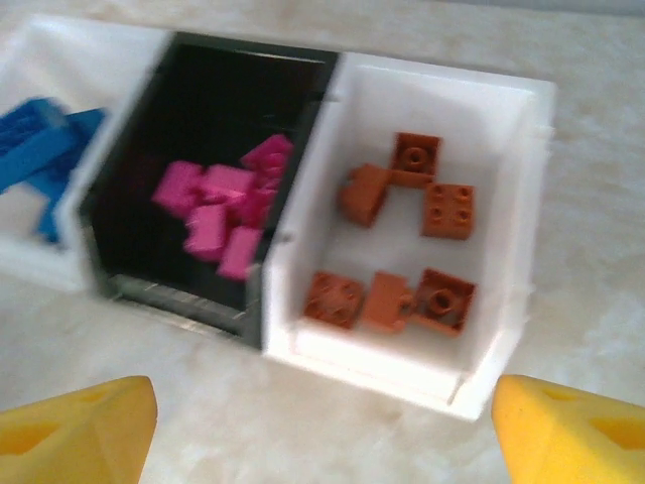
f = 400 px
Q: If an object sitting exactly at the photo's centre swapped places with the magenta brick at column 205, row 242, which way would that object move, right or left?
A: Left.
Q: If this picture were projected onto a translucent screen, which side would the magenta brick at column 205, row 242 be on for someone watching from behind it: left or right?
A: Right.
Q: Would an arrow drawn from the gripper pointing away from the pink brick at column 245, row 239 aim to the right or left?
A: Right.
